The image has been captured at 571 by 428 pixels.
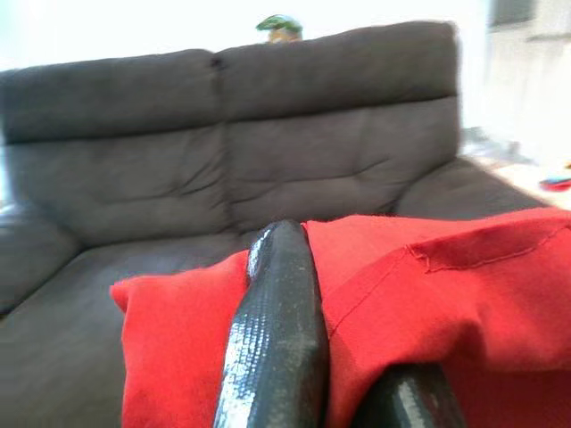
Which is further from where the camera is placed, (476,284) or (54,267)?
(54,267)

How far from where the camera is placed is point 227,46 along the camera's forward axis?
978 mm

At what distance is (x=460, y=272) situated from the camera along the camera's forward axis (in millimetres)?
62

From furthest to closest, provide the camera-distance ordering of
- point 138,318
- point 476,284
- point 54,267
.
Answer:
point 54,267 > point 138,318 > point 476,284

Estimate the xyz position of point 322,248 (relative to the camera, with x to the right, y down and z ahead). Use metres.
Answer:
(0.007, 0.007, 0.074)

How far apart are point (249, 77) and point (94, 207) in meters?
0.544

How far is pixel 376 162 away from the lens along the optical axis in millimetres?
960

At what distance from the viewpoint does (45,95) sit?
947 millimetres

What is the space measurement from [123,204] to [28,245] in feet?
0.787

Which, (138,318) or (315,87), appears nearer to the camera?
(138,318)

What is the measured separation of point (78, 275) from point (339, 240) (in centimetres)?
96.2

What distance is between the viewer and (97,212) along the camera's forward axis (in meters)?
0.982

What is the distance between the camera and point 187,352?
7.3cm

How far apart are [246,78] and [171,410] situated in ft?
3.141

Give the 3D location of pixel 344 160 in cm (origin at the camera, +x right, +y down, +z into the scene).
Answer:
(15.2, -14.1, 96.2)

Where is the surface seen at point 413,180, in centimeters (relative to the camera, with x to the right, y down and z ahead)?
(33.5, -8.7, 96.5)

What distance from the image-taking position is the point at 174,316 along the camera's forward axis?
8.0cm

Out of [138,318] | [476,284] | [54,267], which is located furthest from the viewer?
[54,267]

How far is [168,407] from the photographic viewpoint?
0.068 m

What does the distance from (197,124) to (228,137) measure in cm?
9.2

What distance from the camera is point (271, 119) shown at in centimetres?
97.3

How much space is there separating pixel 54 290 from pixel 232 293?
0.942m

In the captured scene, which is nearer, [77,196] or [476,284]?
[476,284]
